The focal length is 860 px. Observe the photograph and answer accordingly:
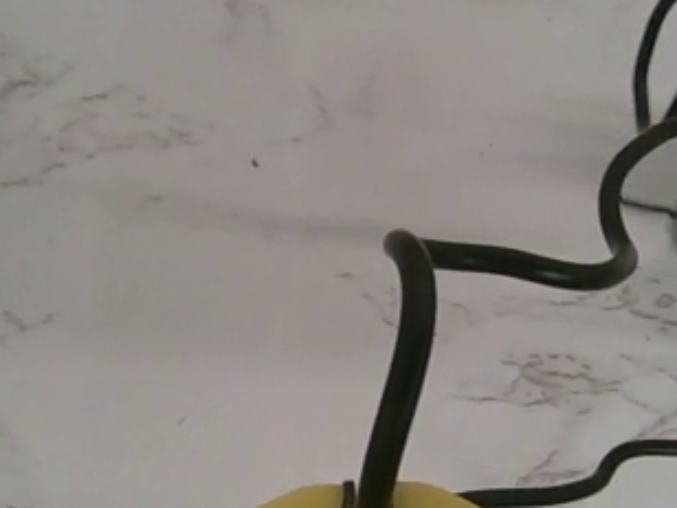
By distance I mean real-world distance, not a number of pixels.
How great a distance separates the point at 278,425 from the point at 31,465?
6.1cm

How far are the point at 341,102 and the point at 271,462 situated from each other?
0.095 meters

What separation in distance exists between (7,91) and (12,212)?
3.2cm

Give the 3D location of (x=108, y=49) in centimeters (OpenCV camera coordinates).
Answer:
(-6.0, -5.3, 22.7)

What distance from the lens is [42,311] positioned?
0.216 metres

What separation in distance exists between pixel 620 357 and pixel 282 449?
9.1 cm

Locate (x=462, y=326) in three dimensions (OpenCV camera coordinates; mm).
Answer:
(32, 19, 222)

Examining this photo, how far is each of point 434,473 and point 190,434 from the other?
62mm

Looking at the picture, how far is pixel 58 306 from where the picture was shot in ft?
0.709

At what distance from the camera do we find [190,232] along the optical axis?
0.221 meters

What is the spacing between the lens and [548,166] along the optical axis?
0.229 metres

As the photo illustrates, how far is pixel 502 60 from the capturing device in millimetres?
233

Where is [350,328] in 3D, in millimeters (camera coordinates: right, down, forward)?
(3, 19, 220)

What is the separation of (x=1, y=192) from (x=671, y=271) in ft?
0.578

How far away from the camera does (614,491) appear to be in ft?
0.713

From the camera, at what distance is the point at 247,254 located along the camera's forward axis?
0.221 meters

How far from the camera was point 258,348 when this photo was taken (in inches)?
8.56

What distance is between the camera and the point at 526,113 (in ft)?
0.759
